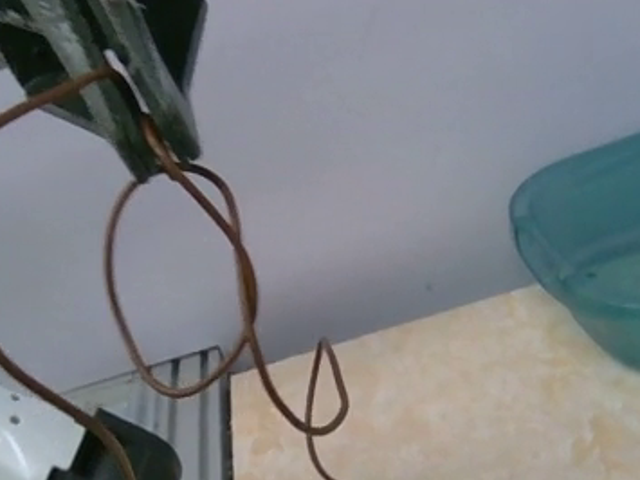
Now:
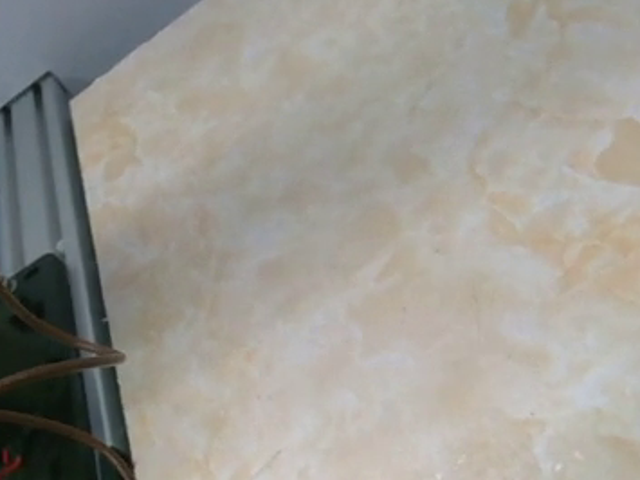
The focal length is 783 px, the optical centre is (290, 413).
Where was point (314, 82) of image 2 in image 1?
[427, 440]
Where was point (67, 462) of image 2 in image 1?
out of view
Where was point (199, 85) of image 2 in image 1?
[338, 406]
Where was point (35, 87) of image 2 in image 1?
[203, 353]
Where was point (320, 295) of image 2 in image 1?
out of view
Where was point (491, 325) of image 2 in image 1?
out of view
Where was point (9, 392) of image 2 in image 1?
out of view
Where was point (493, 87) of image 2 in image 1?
out of view
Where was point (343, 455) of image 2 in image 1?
out of view
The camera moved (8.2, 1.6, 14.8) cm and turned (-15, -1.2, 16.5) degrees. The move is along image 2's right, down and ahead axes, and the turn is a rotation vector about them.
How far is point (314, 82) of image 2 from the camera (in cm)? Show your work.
In image 1: (427, 440)
Lens distortion: small
Corrected for the turn = (427, 440) rotated by (15, 1.2, -16.5) degrees = (420, 190)
Disparity in y = 190 - 82 = 108 px
Pixels from centre = 190 - 413 = -223 px
Depth = (focal length * move down - pixels from centre * move ahead) / disparity = (783 * 1.6 - (-223) * 14.8) / 108 = (1252.8 - (-3300.4)) / 108 = 4553.2 / 108 = 42.2 cm
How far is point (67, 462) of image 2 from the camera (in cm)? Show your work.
In image 1: out of view, so can't triangulate
Estimated depth ≈ 35.9 cm
